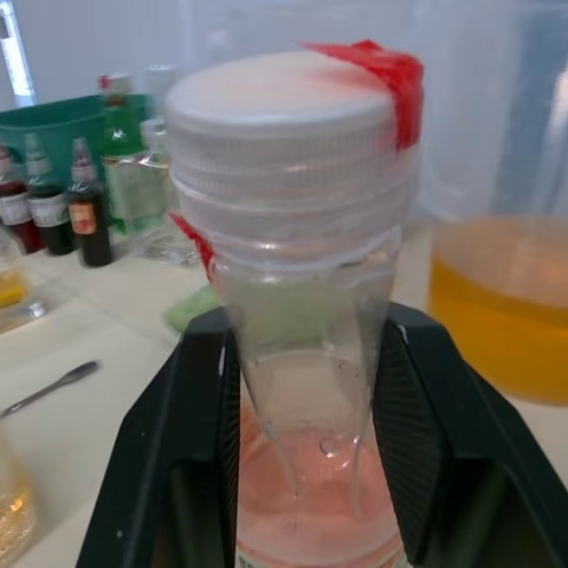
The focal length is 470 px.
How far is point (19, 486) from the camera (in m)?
0.259
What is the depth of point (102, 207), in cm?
53.0
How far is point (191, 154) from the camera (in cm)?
6.2
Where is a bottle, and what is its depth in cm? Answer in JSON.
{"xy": [49, 204], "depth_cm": 54.3}
